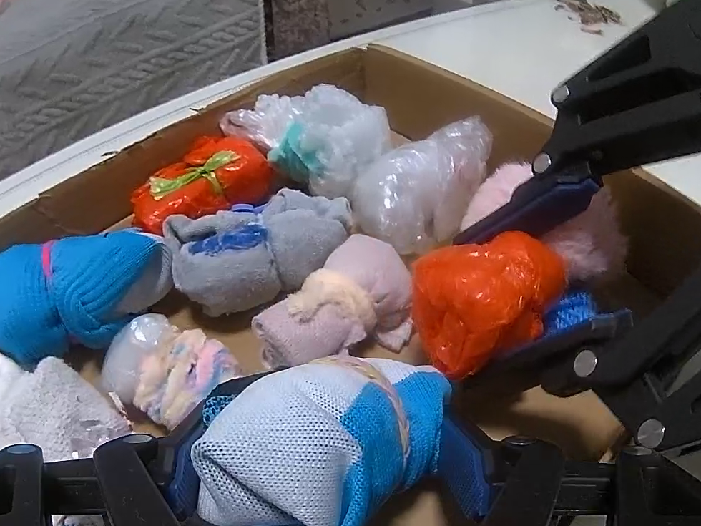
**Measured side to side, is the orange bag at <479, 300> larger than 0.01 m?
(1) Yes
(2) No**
1

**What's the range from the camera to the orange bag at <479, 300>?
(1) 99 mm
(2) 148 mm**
2

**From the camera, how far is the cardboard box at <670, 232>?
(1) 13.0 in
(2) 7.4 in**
2

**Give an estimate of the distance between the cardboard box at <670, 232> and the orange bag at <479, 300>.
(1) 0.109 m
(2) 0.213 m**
1

